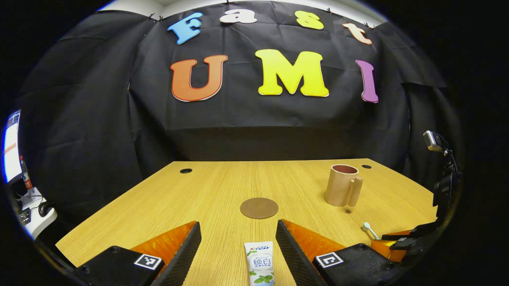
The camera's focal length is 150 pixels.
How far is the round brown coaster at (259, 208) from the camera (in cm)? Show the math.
Real span ≈ 8.9 cm
Edges: (239, 208), (278, 208)
Apparent span = 278 - 239 = 39 px
Depth = focal length × real span / apparent span = 150 × 8.9 / 39 = 34.2 cm
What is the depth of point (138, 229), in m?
0.242
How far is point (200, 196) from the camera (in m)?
0.396
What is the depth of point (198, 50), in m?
0.574
